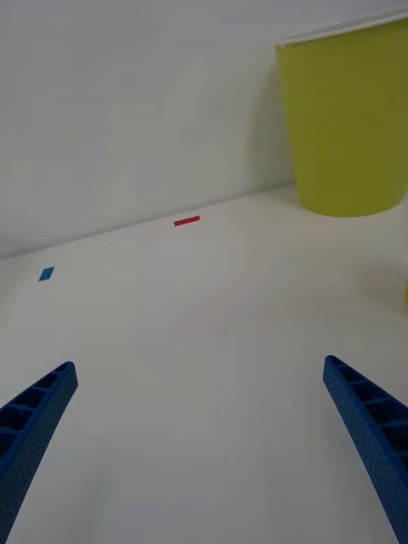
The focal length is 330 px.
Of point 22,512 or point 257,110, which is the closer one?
point 22,512

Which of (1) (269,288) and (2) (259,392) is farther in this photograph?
(1) (269,288)

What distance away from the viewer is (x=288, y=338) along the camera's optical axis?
1.054 ft

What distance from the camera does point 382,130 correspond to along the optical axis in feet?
1.327

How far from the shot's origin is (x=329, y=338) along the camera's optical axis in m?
0.309

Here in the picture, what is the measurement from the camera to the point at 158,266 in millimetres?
488

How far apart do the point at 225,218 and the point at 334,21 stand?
32.9 centimetres

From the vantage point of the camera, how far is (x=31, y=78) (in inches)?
18.78

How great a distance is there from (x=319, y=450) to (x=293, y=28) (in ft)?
1.810

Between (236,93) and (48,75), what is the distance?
28.0 cm

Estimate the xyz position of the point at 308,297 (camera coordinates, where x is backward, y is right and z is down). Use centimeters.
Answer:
(-36.4, 11.5, 2.6)

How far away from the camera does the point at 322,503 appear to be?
199 millimetres

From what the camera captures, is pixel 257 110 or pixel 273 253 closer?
pixel 273 253

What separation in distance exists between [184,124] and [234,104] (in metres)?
0.085

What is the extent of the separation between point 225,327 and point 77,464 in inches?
7.06

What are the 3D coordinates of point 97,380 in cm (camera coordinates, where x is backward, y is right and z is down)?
(-32.9, -10.4, 10.5)

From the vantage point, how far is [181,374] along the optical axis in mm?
311

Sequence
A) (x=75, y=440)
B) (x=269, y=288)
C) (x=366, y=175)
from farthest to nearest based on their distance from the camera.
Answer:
(x=366, y=175) → (x=269, y=288) → (x=75, y=440)

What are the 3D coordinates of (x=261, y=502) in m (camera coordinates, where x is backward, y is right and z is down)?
(-0.207, 0.037, 0.143)

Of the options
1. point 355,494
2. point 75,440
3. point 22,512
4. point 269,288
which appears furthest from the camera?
point 269,288

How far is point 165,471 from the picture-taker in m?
0.237

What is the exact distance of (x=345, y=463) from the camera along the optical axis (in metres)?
0.215

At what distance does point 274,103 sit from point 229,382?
457 millimetres
